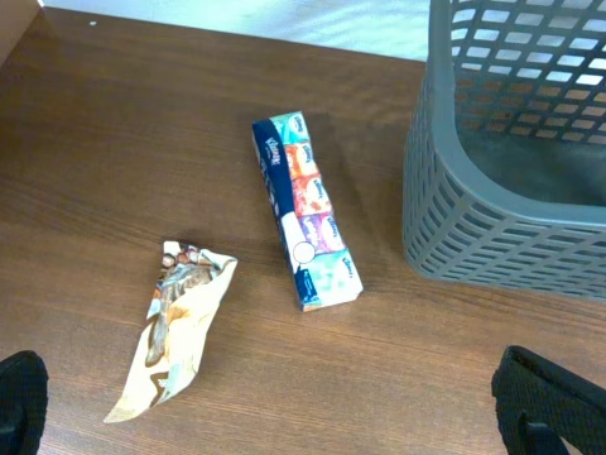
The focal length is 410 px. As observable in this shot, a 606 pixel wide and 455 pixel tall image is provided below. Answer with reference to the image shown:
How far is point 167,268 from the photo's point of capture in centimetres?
52.7

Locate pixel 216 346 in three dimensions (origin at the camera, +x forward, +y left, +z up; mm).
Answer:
(494, 105, -145)

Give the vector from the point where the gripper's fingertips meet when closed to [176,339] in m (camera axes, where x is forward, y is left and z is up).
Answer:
(0.339, 0.132, -0.086)

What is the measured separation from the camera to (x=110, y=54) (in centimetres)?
68.8

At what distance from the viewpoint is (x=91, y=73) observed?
66.8 cm

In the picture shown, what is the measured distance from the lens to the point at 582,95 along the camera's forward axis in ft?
1.74

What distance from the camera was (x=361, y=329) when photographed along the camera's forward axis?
1.675 ft

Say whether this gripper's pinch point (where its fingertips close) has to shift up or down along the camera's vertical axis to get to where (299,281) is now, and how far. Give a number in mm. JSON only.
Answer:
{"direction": "down", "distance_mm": 28}

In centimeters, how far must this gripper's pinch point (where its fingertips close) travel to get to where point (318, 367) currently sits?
41.7

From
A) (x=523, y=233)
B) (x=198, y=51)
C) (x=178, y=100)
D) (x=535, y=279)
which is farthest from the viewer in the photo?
(x=198, y=51)

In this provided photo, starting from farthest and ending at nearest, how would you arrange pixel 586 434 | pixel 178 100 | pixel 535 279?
pixel 178 100 → pixel 535 279 → pixel 586 434

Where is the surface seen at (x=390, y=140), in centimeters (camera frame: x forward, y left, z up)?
(63.2, -13.4, 13.2)

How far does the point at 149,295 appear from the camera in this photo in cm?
51.6

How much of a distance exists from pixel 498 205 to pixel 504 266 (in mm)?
159

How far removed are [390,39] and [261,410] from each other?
592 mm

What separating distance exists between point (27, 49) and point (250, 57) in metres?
0.39

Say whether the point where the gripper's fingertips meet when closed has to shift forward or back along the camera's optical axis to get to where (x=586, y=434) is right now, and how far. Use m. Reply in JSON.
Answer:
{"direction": "back", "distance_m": 0.024}

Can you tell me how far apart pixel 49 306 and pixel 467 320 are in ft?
1.73

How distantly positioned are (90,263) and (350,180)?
0.38 m

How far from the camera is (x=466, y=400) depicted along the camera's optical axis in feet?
1.58

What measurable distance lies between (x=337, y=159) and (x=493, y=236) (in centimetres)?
31.3

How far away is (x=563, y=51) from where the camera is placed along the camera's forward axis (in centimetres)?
47.8

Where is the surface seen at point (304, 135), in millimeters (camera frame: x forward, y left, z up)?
(557, -2, 124)

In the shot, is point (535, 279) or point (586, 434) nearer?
point (586, 434)

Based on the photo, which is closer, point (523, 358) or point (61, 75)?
point (523, 358)

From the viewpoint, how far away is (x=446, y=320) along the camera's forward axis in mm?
520

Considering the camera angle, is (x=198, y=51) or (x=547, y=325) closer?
(x=547, y=325)
